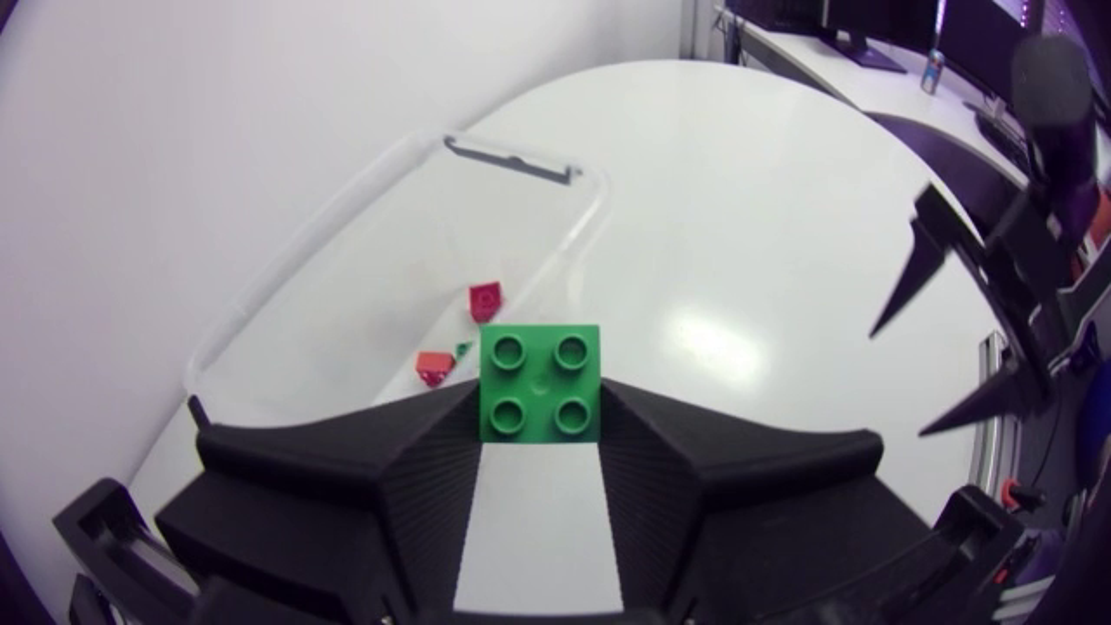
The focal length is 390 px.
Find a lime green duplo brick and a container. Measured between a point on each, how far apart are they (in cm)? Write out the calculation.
Lime green duplo brick: pixel (542, 358), depth ≈ 10.1 cm
Container: pixel (469, 210), depth ≈ 36.0 cm
Difference across the image ≈ 10.9 cm
Depth difference = 36.0 - 10.1 = 25.9 cm
Total distance = sqrt(difference across the image^2 + depth difference^2) = sqrt(10.9^2 + 25.9^2) = 28.1 cm
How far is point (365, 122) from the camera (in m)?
0.485
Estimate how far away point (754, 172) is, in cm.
48.4
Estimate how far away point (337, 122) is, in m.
0.449
